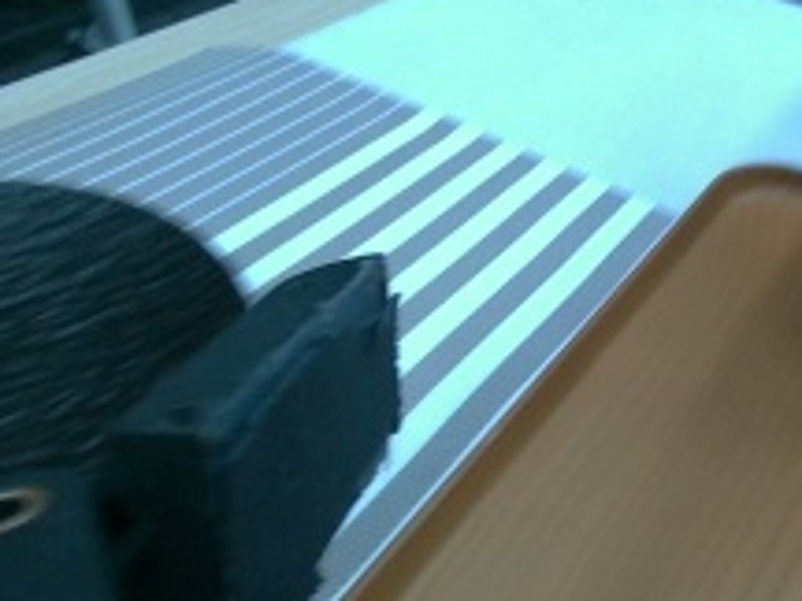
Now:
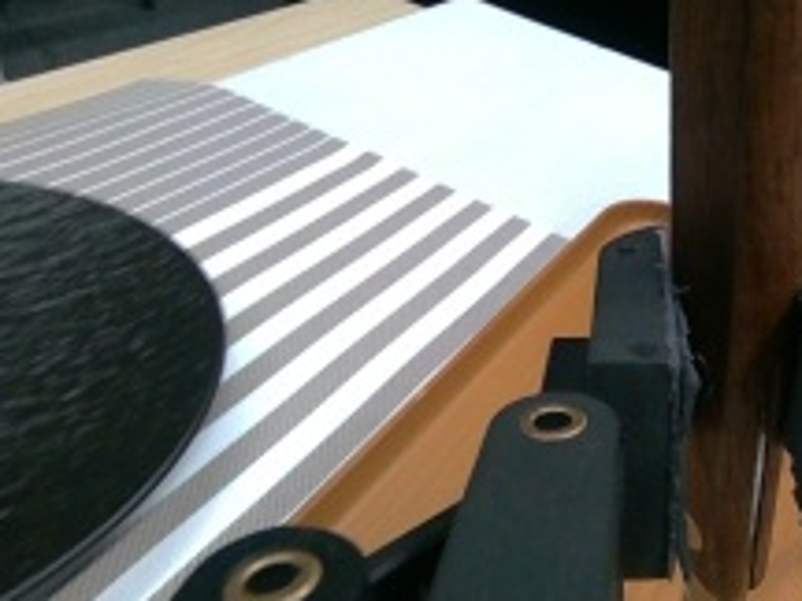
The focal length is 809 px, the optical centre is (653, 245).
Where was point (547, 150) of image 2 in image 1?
[648, 103]
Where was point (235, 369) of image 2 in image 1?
hidden
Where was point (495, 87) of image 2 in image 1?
[588, 31]
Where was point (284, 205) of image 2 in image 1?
[348, 189]
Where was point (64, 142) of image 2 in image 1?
[112, 130]
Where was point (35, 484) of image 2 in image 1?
hidden
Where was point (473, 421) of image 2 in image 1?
[559, 463]
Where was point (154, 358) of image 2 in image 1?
hidden
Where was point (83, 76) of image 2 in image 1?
[151, 47]
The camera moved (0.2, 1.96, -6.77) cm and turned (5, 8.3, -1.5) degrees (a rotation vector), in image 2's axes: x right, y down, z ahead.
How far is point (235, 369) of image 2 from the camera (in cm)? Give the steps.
Match in image 1: hidden, so can't triangulate
Depth by eye ~ 29.3 cm
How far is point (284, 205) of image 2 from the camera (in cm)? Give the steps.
Match in image 1: (348, 189)
Lens distortion: small
With the camera's turn undone = (348, 189) rotated by (-5, -8.3, 1.5) degrees = (207, 248)
Parallax in x = 207 - 284 = -77 px
Pixels from centre = 207 - 653 = -446 px
Depth = (focal length * move right - pixels from centre * move ahead) / parallax = (809 * 0.2 - (-446) * (-6.77)) / (-77) = (161.8 - 3019.42) / (-77) = -2857.62 / (-77) = 37.1 cm
